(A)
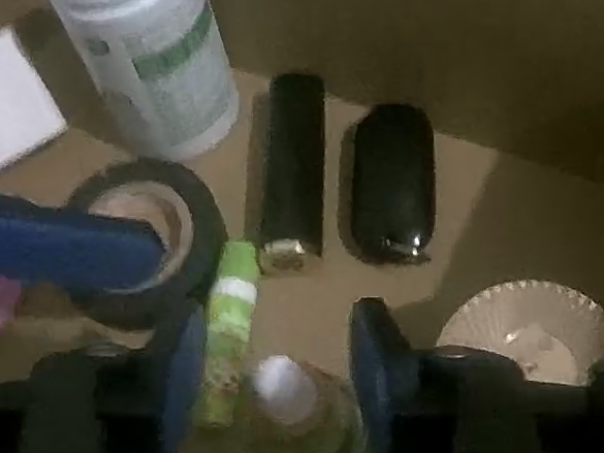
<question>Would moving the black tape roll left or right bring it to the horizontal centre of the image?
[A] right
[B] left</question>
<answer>A</answer>
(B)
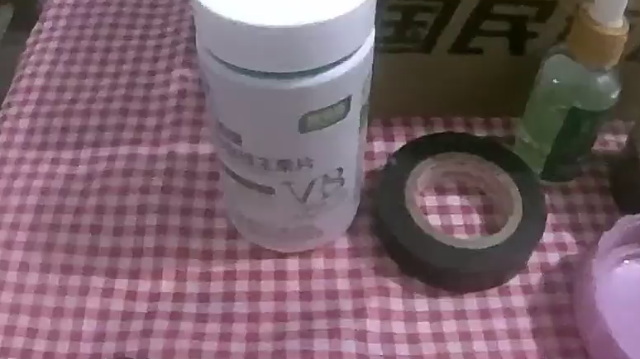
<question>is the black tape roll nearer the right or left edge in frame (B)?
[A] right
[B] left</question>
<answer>A</answer>
